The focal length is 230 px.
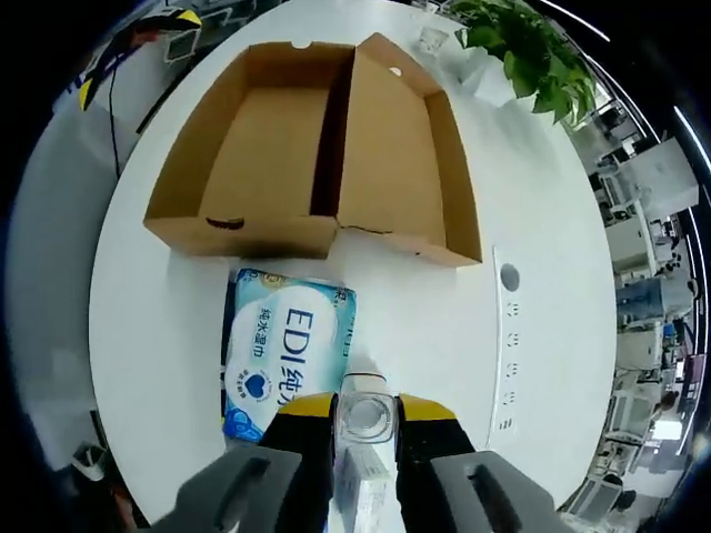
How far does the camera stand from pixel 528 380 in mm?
274

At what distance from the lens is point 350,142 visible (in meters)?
0.156

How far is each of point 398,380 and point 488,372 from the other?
0.126 m

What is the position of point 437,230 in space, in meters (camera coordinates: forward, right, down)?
(0.253, 0.078, -0.063)

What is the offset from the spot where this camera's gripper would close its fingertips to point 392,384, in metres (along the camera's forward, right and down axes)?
(0.098, 0.014, 0.046)

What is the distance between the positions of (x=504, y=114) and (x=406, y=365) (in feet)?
1.952

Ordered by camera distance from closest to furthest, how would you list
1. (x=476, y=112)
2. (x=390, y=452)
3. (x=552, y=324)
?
(x=390, y=452)
(x=552, y=324)
(x=476, y=112)

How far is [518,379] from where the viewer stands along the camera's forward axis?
0.268 metres

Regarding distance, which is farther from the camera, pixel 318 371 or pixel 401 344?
pixel 401 344

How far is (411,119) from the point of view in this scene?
250 mm

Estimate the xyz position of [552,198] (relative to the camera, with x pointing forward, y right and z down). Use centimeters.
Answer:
(36.3, 39.8, -18.9)

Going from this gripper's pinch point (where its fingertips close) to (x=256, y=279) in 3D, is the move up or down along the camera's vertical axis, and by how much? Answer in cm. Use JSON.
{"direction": "up", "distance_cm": 6.0}

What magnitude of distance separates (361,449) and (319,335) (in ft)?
0.477

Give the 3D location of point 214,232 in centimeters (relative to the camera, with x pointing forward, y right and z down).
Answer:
(14.1, -11.1, -3.9)

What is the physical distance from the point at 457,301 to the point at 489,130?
36.2 cm

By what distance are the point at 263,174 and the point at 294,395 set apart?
0.739ft

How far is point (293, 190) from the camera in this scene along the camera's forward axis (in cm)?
22.9

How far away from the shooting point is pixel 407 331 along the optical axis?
0.238m

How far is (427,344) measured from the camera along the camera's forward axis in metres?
0.241

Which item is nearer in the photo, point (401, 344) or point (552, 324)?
point (401, 344)

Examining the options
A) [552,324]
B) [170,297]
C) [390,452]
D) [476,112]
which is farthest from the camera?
[476,112]

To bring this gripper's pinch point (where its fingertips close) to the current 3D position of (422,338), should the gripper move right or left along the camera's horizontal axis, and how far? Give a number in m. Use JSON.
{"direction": "right", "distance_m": 0.047}

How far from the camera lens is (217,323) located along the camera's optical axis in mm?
193

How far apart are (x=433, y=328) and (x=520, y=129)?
543 millimetres

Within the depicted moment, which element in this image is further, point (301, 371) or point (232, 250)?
point (232, 250)

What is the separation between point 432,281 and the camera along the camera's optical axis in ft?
0.833

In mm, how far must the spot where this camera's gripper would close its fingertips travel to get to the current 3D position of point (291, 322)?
74
